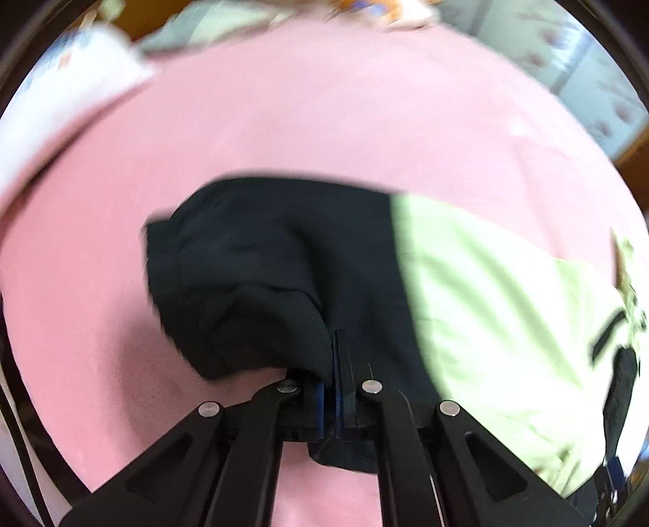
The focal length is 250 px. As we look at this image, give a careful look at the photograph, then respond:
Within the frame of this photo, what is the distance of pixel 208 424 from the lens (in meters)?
0.061

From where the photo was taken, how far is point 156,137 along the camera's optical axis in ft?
0.703

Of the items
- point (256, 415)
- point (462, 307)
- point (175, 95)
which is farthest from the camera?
point (175, 95)

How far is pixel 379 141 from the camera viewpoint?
0.760 ft

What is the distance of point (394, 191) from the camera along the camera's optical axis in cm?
20.2

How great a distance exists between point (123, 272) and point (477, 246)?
30.3 centimetres

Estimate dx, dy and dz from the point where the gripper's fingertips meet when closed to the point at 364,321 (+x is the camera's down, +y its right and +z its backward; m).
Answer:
(-0.005, 0.027, -0.023)

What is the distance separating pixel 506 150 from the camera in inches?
10.86

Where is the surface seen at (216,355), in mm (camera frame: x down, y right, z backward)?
(47, -61, -130)

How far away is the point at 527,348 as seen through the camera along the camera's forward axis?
16.4 cm

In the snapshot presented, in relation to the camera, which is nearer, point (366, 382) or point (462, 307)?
point (366, 382)

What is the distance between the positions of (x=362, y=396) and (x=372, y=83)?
0.390m

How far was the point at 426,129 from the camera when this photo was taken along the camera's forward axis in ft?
0.835

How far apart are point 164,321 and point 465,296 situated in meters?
0.210

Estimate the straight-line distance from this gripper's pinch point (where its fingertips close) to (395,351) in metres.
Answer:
0.052

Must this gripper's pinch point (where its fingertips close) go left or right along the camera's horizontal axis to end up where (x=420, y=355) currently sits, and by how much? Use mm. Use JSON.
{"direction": "right", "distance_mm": 66}

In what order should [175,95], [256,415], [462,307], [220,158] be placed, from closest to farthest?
[256,415] < [462,307] < [220,158] < [175,95]

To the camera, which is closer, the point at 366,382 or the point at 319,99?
the point at 366,382

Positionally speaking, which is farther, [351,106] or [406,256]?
[351,106]

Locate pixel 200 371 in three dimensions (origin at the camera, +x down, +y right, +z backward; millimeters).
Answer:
(61, -76, -134)

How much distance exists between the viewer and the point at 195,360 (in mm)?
131

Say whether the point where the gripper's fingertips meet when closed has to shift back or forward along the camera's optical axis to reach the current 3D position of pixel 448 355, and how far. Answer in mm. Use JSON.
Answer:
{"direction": "forward", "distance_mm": 25}

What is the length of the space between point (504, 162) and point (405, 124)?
0.162m

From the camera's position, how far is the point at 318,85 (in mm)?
267

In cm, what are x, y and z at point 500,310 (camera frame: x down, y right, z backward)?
(3.0, 15.1, -17.2)

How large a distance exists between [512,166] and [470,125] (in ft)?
0.292

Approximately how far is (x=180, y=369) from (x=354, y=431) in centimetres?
13.1
